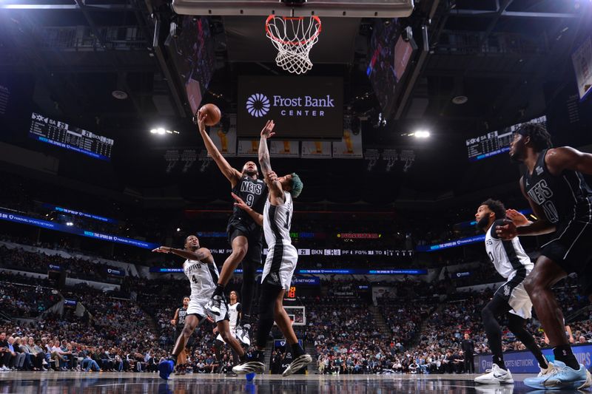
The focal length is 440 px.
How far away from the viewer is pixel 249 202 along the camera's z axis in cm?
546

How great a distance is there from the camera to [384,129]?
2172cm

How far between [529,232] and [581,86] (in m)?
9.45

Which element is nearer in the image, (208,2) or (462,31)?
(208,2)

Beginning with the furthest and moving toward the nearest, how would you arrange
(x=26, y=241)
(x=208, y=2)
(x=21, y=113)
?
(x=26, y=241)
(x=21, y=113)
(x=208, y=2)

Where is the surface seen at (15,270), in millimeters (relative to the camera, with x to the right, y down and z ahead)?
(-15408, 4071, 24297)

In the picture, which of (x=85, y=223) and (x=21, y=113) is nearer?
(x=21, y=113)

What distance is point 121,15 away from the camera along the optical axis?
13352 millimetres

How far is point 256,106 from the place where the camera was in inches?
492

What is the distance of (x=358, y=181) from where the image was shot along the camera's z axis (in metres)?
28.4

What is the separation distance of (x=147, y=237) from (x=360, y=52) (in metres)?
24.9

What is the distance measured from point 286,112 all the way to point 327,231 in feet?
73.5

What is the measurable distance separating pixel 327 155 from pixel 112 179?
1937 centimetres

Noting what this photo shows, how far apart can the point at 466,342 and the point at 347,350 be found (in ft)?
31.0

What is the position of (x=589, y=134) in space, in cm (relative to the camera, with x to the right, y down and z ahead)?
(1382, -293, 2080)

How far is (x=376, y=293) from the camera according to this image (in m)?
32.7

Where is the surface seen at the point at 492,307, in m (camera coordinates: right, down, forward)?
(2.23, 1.26, 5.02)

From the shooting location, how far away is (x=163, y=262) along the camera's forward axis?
33.7 metres

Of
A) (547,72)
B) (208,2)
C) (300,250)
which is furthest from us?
(300,250)

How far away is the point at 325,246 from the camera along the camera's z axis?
110ft

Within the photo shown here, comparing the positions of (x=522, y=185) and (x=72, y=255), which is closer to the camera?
(x=522, y=185)

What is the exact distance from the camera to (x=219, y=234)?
3294cm

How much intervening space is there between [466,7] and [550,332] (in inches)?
466
